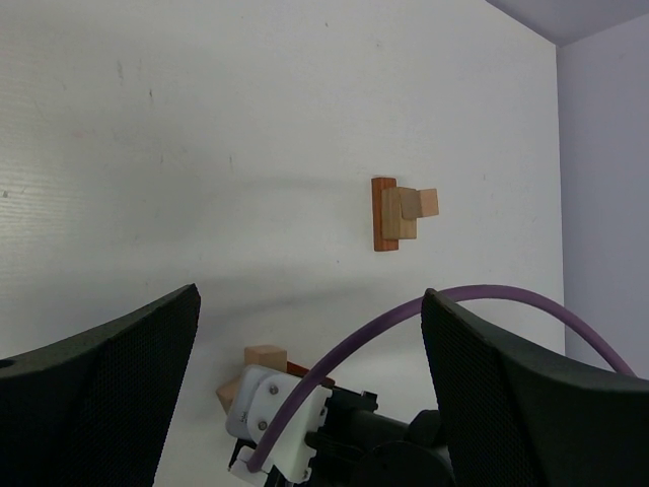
Which of the surface at x=390, y=57 and the surface at x=90, y=416 is at the greater distance from the camera? Tell me briefly.
The surface at x=390, y=57 is the farther one.

Which of the tower @ x=398, y=211 and the surface at x=564, y=87 is at the greater distance from the camera? Tell me briefly.
The surface at x=564, y=87 is the farther one.

Which of the surface at x=80, y=229 and the surface at x=509, y=120 is at the greater distance from the camera? Tell me briefly.
The surface at x=509, y=120 is the farther one.

